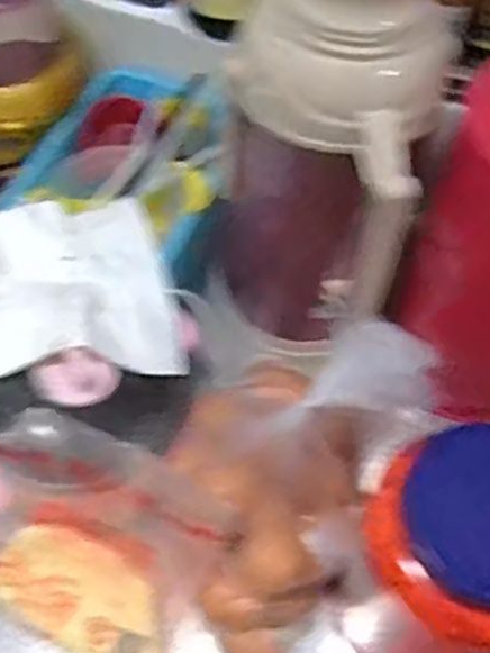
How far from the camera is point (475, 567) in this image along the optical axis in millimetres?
481

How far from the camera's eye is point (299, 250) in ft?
2.47

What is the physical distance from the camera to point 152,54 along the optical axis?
0.94 meters

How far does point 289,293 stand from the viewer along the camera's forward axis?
768mm

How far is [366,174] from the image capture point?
0.54 meters

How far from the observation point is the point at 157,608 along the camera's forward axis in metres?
0.60

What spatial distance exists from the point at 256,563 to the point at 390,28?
37.5 centimetres

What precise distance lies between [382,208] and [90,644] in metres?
0.37

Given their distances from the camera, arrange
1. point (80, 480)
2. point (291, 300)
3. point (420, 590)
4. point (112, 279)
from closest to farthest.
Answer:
point (420, 590)
point (80, 480)
point (112, 279)
point (291, 300)

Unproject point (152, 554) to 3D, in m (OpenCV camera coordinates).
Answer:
(-0.066, 0.163, 0.590)

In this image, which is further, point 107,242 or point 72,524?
point 107,242

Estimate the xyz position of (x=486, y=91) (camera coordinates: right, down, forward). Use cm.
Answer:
(16.5, -16.0, 54.5)

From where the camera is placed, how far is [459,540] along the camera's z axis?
1.597 feet

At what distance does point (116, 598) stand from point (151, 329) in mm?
198

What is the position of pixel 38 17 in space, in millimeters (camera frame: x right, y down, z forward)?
(-176, -264, 675)

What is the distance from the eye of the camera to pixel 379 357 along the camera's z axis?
1.683ft

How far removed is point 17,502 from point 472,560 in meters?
0.31

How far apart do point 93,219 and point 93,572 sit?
0.28 metres

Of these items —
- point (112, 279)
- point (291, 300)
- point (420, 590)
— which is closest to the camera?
point (420, 590)

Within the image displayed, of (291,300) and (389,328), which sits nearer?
(389,328)

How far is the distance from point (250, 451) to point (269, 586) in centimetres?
9.3

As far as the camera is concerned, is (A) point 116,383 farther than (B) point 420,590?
Yes

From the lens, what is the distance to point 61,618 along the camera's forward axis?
60.2 cm
